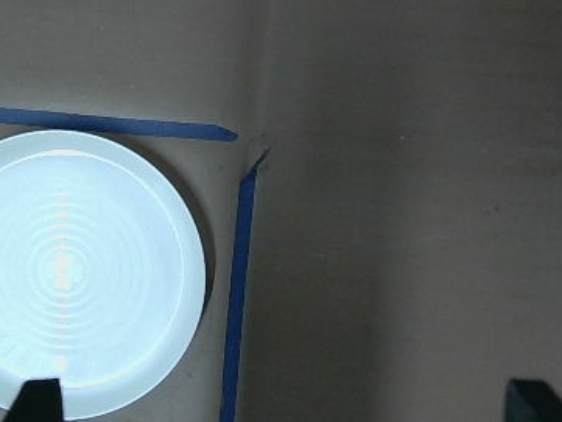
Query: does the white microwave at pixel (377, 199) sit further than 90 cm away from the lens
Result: I don't see any white microwave in this image.
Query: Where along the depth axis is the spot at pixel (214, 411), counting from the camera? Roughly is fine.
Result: Approximately 48 cm.
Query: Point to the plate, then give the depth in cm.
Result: (61, 271), 45 cm
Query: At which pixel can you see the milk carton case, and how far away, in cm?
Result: I don't see a milk carton case.
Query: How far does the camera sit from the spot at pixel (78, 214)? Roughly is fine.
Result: Close to 45 cm.
